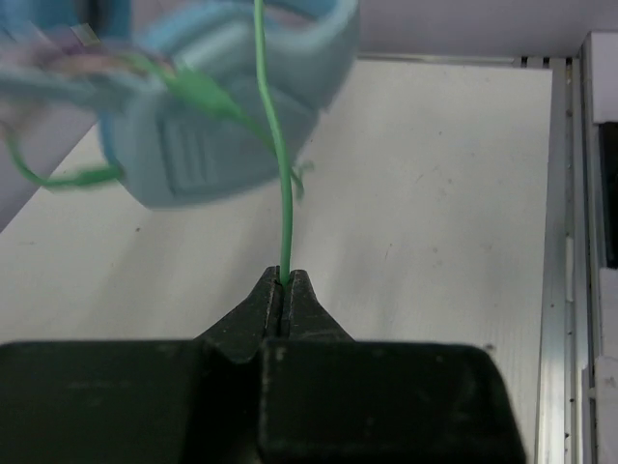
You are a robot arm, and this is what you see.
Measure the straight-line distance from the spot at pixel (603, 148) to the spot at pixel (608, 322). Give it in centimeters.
around 22.1 centimetres
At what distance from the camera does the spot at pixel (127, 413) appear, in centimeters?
around 3.1 centimetres
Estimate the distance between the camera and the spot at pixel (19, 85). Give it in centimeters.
around 13.5 centimetres
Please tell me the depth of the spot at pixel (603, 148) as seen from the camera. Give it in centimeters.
around 44.3 centimetres
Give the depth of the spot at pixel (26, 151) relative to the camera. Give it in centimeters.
around 57.1 centimetres
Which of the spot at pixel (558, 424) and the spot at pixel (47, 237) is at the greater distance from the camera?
the spot at pixel (47, 237)
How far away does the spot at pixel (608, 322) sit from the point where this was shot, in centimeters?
around 34.2 centimetres
